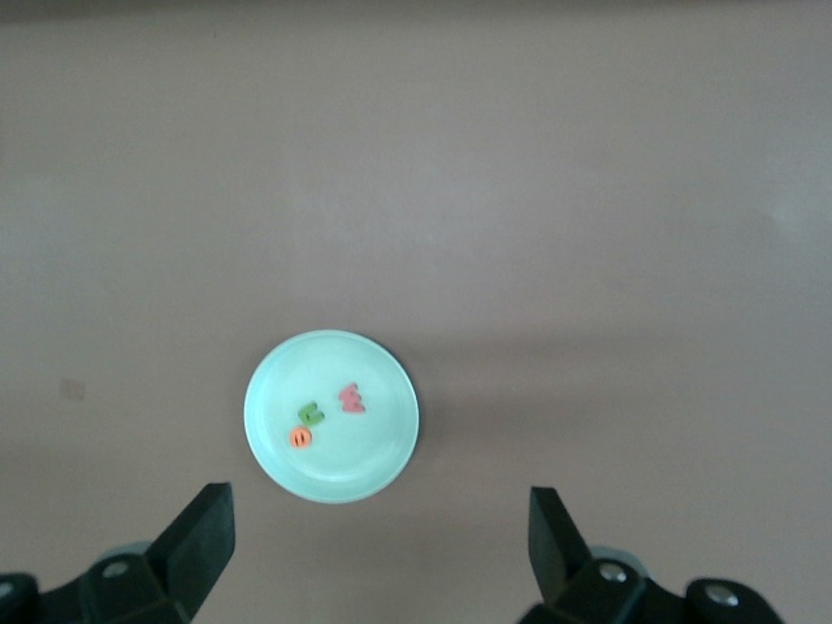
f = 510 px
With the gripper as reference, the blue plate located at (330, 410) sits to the left.
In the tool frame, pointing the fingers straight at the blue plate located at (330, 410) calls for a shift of 8.8 cm to the left and 10.1 cm down.
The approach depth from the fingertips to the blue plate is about 41.5 cm.
